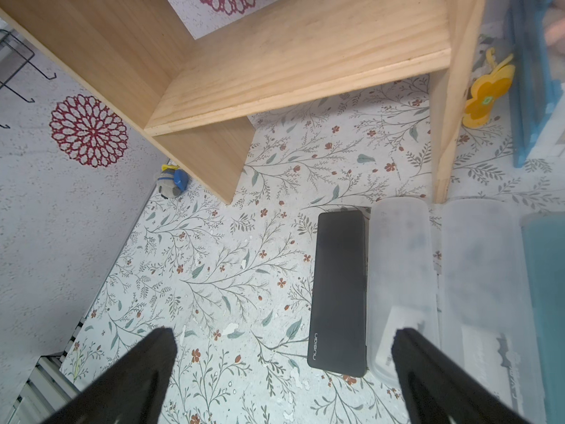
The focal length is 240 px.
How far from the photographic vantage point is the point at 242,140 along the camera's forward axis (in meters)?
0.546

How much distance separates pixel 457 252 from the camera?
29.5 centimetres

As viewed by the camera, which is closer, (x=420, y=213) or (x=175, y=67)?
(x=420, y=213)

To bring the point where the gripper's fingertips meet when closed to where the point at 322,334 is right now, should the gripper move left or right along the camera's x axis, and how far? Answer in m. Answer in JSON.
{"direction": "right", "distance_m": 0.050}

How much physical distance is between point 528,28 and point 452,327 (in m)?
0.362

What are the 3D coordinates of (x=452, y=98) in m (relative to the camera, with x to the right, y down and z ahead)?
(0.142, -0.088, 0.194)

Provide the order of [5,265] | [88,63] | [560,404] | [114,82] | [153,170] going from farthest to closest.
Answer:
1. [153,170]
2. [5,265]
3. [114,82]
4. [88,63]
5. [560,404]

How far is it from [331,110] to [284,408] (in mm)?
489

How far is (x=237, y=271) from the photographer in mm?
429

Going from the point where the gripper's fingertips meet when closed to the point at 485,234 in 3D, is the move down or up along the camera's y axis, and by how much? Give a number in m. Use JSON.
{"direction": "up", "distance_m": 0.023}

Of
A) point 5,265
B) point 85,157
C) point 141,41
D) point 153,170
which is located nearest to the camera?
point 141,41

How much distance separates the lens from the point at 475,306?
0.871 ft

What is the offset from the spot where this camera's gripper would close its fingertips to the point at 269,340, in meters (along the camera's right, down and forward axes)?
(-0.020, 0.126, 0.255)

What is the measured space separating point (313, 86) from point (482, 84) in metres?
0.266

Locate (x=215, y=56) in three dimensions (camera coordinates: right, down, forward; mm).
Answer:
(-98, -215, 347)

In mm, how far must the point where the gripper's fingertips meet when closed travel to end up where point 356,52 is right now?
225

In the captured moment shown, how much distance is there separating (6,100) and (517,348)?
904mm

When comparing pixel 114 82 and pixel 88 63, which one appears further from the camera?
pixel 114 82

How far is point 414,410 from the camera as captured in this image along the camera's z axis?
0.286 feet

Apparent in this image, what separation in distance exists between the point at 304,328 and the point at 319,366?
53mm

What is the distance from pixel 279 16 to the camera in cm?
31.4

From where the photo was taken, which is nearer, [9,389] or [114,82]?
[114,82]

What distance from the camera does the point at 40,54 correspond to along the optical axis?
510 millimetres

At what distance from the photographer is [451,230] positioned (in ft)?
1.009

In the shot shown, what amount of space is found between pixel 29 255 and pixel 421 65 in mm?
791

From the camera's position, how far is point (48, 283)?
22.40 inches

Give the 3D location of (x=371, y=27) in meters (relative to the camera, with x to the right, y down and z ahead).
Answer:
(0.082, -0.159, 0.215)
